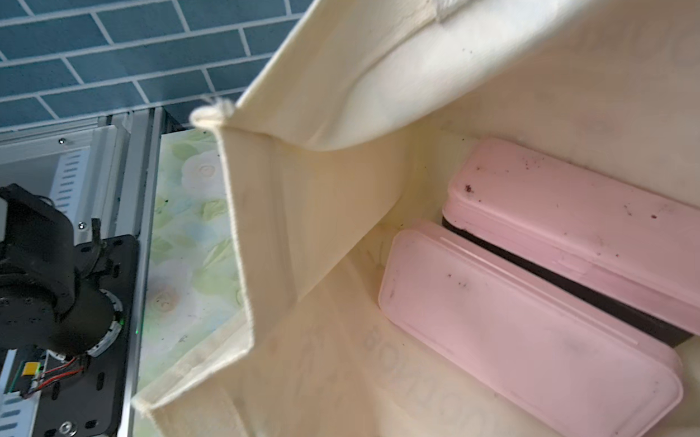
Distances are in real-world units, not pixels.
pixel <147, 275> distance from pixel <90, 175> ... 186 millimeters
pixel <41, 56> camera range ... 505 millimeters
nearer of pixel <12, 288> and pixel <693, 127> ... pixel <693, 127>
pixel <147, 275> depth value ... 417 millimeters
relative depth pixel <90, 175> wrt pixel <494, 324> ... 260 millimeters
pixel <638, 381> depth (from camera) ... 206 millimeters
